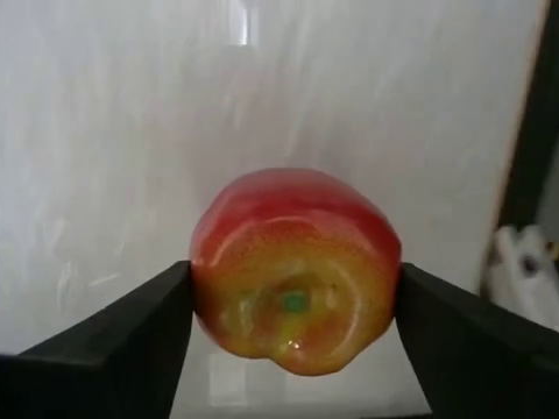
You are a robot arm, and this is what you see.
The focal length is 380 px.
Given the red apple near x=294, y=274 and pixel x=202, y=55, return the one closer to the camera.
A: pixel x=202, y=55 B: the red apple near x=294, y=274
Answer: B
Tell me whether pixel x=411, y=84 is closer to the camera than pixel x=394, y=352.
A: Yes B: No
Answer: A
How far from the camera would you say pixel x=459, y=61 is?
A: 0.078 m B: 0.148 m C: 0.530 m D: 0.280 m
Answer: B
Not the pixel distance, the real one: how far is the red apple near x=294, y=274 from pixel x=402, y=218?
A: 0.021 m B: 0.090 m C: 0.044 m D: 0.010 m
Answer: B
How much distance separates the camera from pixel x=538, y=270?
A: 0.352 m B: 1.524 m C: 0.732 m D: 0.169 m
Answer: D
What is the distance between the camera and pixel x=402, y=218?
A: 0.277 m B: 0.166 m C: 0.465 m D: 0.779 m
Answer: B
